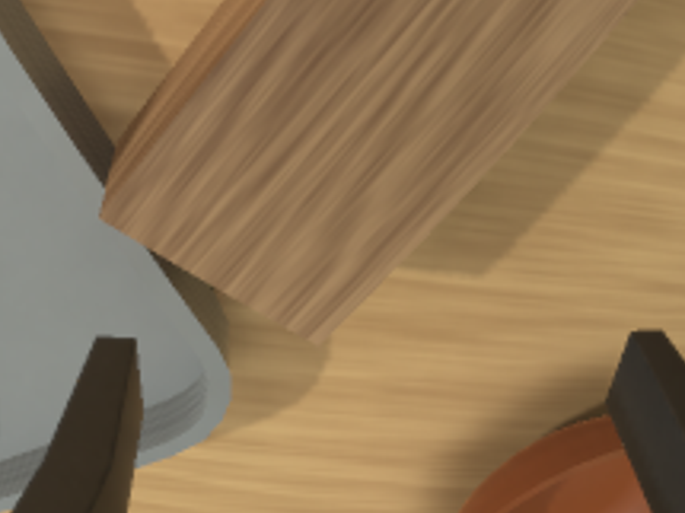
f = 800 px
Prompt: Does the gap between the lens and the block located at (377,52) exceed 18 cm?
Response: no

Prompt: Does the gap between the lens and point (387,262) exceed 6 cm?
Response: yes

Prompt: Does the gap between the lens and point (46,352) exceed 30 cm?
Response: no

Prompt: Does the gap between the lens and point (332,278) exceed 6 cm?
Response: yes

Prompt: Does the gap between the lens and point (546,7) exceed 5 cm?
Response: yes

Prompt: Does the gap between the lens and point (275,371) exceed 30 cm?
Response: no

